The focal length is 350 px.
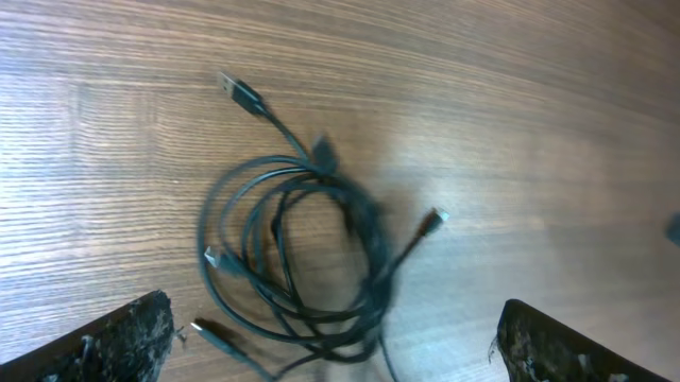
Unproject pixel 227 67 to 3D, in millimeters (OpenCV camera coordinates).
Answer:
(-70, -78, 214)

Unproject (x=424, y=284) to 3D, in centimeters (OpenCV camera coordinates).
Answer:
(7.1, 7.9, 29.3)

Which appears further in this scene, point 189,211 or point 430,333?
point 430,333

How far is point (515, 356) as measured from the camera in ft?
0.285

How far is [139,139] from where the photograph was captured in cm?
19.5

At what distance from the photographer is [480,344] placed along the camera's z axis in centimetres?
32.8

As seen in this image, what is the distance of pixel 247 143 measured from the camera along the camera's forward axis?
8.72 inches

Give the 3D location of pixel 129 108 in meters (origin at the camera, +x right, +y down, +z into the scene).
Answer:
(-0.119, -0.047, 0.192)

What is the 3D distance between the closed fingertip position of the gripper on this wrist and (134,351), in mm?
50

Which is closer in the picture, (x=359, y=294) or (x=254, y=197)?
(x=254, y=197)

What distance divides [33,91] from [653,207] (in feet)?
2.148

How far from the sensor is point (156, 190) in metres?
0.200

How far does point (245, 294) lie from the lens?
22.7cm

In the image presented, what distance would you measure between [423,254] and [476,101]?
0.145 metres

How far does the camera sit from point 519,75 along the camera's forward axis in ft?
1.087

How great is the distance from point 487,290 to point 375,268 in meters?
0.131

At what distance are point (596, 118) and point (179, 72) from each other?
1.426ft

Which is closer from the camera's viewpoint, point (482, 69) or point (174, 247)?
point (174, 247)

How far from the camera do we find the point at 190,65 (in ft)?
0.672

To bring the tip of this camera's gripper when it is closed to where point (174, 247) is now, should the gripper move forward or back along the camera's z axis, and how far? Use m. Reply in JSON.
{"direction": "forward", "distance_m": 0.111}

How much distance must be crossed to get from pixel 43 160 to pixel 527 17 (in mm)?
401

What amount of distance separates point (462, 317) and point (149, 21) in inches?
12.99

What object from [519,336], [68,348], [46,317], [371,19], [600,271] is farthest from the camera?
[600,271]

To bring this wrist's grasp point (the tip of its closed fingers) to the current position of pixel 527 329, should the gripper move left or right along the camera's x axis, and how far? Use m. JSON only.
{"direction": "right", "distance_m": 0.046}

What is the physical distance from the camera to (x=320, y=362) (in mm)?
254

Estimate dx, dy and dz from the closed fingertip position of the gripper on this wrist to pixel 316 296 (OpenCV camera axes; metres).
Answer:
(-0.017, 0.042, 0.154)

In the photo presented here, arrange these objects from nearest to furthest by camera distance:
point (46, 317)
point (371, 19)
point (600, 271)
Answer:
point (46, 317) < point (371, 19) < point (600, 271)
